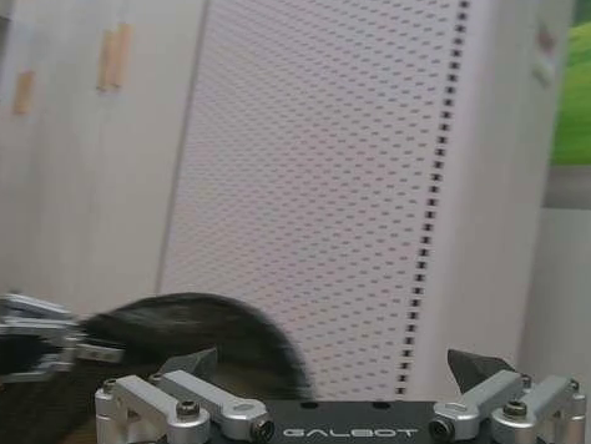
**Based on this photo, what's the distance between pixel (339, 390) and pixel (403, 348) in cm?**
approximately 10.2 centimetres

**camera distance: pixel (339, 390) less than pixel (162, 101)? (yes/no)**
yes

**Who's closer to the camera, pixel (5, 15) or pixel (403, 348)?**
pixel (403, 348)

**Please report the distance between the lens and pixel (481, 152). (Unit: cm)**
approximately 54.4 centimetres

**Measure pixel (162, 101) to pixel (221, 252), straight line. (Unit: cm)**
approximately 45.2 centimetres

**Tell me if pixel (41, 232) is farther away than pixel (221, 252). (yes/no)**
yes

